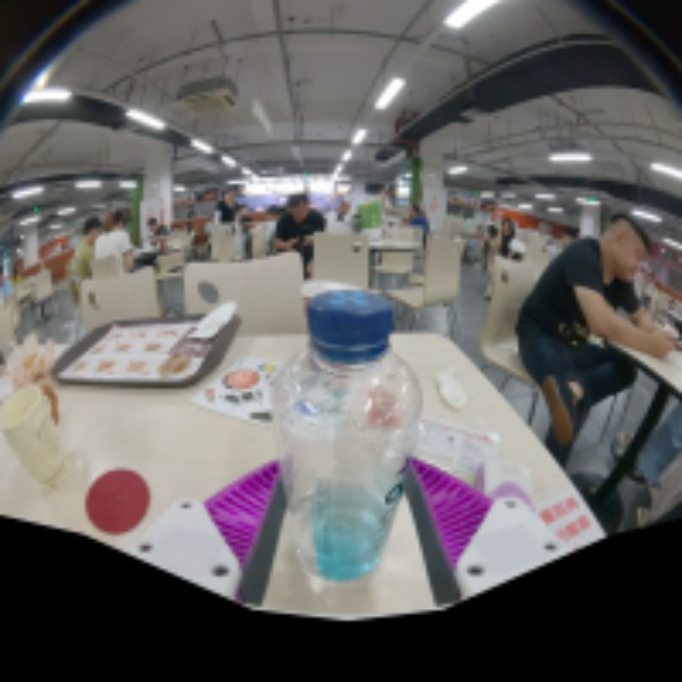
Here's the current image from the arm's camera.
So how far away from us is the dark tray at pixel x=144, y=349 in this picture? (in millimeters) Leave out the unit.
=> 502
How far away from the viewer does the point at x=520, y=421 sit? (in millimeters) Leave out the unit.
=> 346
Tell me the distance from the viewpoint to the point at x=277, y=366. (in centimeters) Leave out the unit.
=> 47.4
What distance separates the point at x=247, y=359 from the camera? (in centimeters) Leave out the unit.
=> 49.1
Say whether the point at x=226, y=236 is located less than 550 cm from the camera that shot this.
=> Yes.
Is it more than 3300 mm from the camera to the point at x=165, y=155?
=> Yes.
